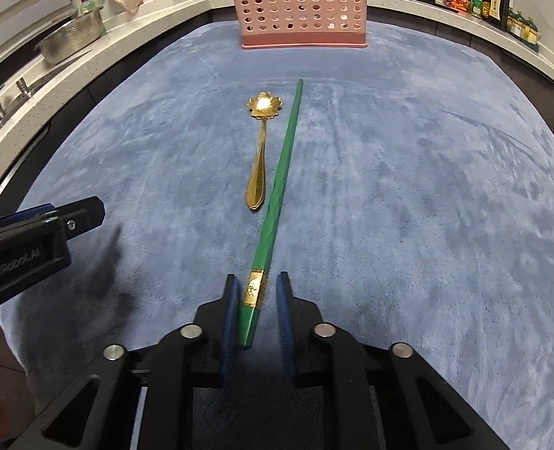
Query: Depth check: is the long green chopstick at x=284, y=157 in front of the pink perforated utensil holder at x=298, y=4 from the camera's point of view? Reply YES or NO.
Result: YES
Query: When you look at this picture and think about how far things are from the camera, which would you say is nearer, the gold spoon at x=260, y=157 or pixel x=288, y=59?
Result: gold spoon at x=260, y=157
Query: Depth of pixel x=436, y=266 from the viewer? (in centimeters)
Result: 12.2
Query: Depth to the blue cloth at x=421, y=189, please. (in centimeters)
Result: 15.0
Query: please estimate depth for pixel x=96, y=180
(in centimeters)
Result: 18.8
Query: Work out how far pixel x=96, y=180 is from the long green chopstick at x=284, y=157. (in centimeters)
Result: 17.0
